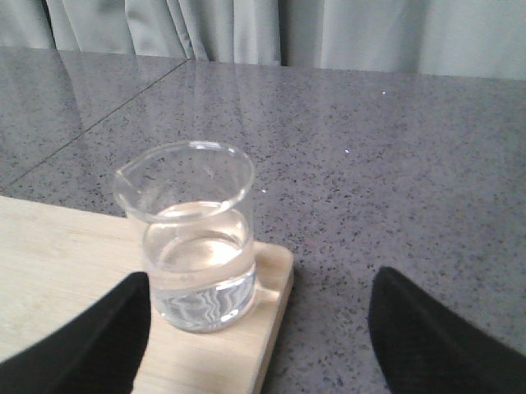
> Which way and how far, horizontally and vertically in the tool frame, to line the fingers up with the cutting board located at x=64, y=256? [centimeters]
You'd move 9.6 cm left and 2.8 cm down.
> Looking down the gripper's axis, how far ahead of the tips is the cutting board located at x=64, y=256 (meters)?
0.073 m ahead.
